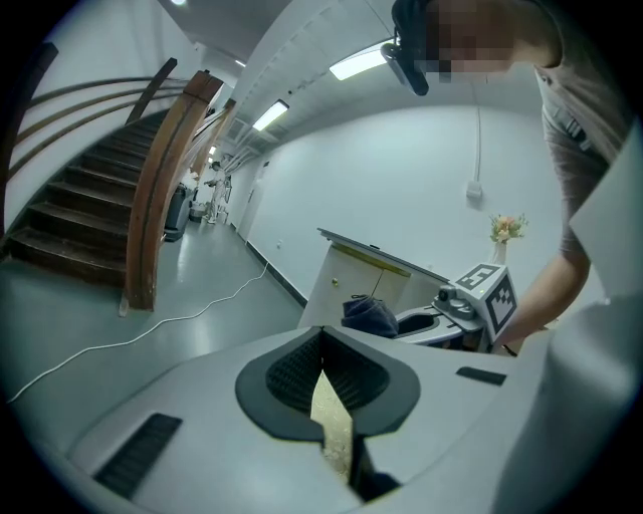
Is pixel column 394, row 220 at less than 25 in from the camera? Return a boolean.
False
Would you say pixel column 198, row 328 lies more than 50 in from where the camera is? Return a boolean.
False
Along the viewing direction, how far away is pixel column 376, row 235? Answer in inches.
Roughly 41.8 in
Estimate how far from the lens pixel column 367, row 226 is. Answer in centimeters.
Roughly 112.3 cm
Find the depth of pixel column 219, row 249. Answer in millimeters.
Roughly 1942 mm
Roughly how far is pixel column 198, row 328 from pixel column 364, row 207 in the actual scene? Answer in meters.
Roughly 1.406 m
